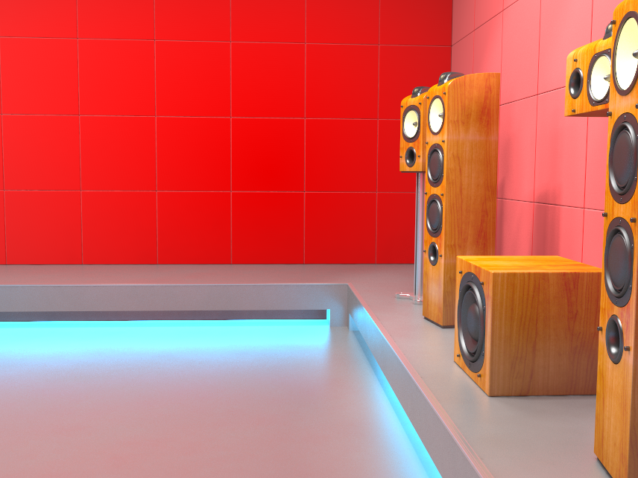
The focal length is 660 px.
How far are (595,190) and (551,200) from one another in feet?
1.31

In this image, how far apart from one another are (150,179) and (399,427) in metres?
2.76

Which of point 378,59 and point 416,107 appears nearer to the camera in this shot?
point 416,107

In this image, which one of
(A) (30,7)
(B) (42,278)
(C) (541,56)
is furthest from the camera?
(A) (30,7)

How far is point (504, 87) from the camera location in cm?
349

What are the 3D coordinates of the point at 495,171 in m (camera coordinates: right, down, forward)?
(0.72, -0.28, 2.70)

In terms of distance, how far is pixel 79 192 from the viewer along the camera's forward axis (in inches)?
174

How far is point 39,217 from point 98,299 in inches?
42.0

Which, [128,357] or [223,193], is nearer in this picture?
[128,357]

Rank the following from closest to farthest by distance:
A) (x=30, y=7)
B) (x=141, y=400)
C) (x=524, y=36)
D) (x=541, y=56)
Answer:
1. (x=141, y=400)
2. (x=541, y=56)
3. (x=524, y=36)
4. (x=30, y=7)

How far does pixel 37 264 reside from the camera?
4.44m

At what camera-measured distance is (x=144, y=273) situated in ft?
13.4

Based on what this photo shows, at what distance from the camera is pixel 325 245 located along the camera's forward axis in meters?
4.57

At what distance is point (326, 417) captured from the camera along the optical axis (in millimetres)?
2407

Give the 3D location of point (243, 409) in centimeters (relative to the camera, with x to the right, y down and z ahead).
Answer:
(-28, 64, 248)

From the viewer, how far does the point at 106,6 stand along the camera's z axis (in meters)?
4.30

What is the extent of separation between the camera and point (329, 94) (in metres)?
4.47

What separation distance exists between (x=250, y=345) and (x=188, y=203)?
1.45 metres

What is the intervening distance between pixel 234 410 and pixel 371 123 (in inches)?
102

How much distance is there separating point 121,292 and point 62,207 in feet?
3.50

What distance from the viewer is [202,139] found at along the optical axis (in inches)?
175

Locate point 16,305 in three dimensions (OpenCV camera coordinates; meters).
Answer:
(-1.68, 0.37, 3.67)

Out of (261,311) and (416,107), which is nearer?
(416,107)
